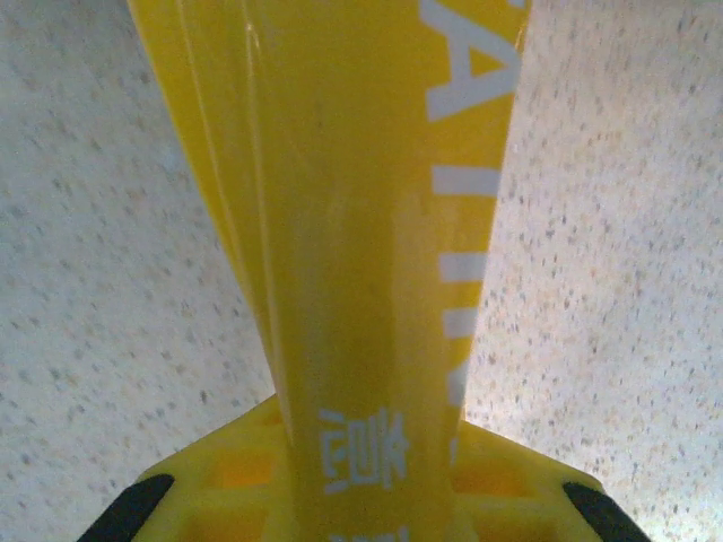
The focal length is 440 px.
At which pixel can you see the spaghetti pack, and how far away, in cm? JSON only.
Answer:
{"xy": [362, 226], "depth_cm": 6.0}

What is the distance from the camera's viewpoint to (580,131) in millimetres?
208

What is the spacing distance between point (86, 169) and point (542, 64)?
20.1cm

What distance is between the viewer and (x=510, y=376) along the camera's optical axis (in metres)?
0.20

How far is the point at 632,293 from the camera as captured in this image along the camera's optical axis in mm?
214

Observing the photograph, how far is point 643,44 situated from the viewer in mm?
215

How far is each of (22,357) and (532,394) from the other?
8.32 inches

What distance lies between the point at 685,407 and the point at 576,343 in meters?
0.07

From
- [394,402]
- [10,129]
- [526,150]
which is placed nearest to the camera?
[394,402]

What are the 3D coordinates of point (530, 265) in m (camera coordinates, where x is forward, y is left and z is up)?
(0.203, -0.078, 0.002)

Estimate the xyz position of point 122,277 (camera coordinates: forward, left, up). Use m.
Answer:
(0.168, 0.092, -0.003)

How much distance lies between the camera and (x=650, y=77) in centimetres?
21.5

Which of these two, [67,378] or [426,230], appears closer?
[426,230]

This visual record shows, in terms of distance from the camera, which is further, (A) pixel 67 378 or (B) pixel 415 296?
(A) pixel 67 378

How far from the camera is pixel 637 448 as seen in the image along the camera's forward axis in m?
0.22

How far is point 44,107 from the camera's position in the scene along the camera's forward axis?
0.532ft

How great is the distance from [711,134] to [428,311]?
0.24 m

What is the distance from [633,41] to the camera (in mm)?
213
